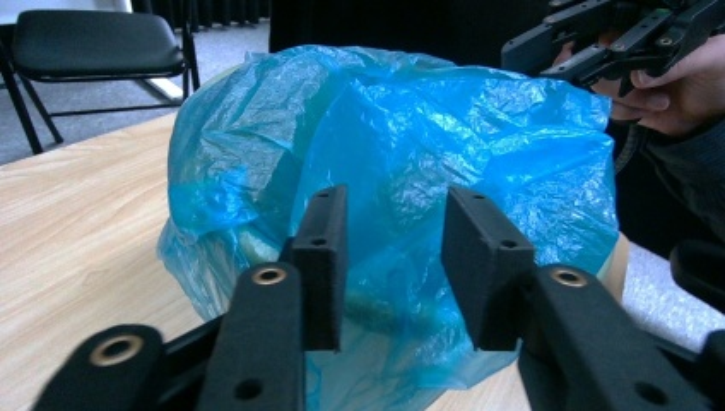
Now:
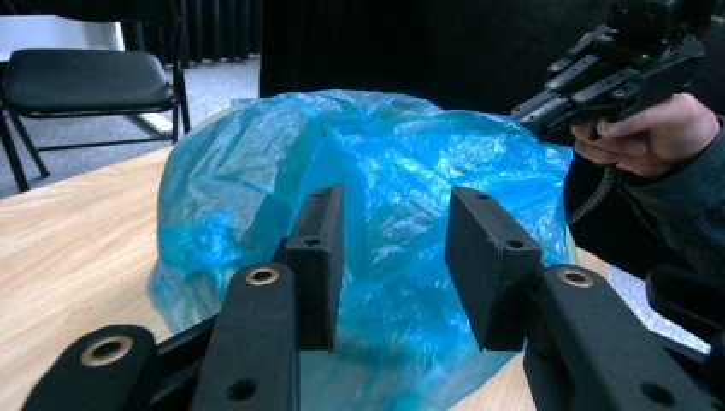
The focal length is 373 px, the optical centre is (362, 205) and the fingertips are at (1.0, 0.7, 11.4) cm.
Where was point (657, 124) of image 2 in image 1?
[695, 71]
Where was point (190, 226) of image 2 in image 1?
[203, 184]
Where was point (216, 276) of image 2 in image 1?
[231, 238]
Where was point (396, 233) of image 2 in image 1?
[429, 201]
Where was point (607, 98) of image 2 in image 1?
[650, 47]
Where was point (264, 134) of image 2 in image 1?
[282, 86]
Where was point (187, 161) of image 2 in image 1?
[199, 116]
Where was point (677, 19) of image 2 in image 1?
out of view
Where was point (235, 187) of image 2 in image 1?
[251, 142]
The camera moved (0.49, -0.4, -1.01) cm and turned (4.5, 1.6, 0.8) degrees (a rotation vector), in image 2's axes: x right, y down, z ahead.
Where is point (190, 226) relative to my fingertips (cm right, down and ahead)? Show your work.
Same point in image 1: (203, 184)
Lens distortion: small
Corrected for the turn = (203, 184) rotated by (-4.5, -1.6, -0.8) degrees = (191, 216)
Shift in y = 216 − 226 = -10 px
Pixels from centre = 216 − 205 = 11 px
Depth = (focal length × move down − pixels from centre × move ahead) / shift = (373 × (-0.4) − 11 × (-1.01)) / (-10) = (-149.2 − (-11.11)) / (-10) = -138.09 / (-10) = 13.8 cm
Right of the camera = (x − centre x) × depth / focal length = (190 − 362) × 13.8 / 373 = -6.4 cm
Down from the camera = (y − centre y) × depth / focal length = (226 − 205) × 13.8 / 373 = 0.8 cm
Offset = (right, down, depth) − fingertips = (-6.4, 0.8, 13.8) − (1.0, 0.7, 11.4) = (-7.4, 0.1, 2.4) cm
Between the fingers? no
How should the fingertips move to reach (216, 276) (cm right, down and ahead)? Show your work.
Same point in image 1: (231, 238)
Lens distortion: small
Corrected for the turn = (231, 238) rotated by (-4.5, -1.6, -0.8) degrees = (218, 270)
Shift in y = 270 − 276 = -6 px, too small to triangulate
Estimated depth ≈ 11.9 cm
Right of the camera = (x − centre x) × depth / focal length = (216 − 362) × 11.9 / 373 = -4.7 cm
Down from the camera = (y − centre y) × depth / focal length = (276 − 205) × 11.9 / 373 = 2.3 cm
Offset = (right, down, depth) − fingertips = (-4.7, 2.3, 11.9) − (1.0, 0.7, 11.4) = (-5.7, 1.6, 0.5) cm
Between the fingers? no
